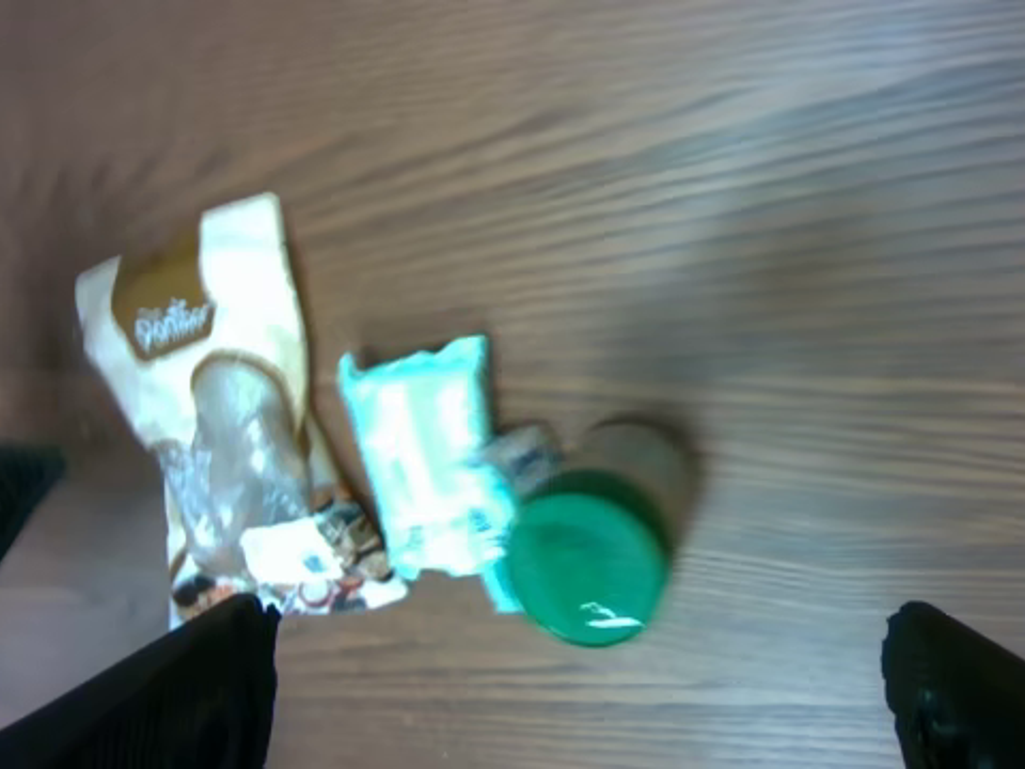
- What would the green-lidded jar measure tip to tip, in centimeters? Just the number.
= 9.9
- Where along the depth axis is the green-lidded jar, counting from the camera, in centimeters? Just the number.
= 25.5
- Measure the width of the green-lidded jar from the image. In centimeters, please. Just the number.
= 5.8
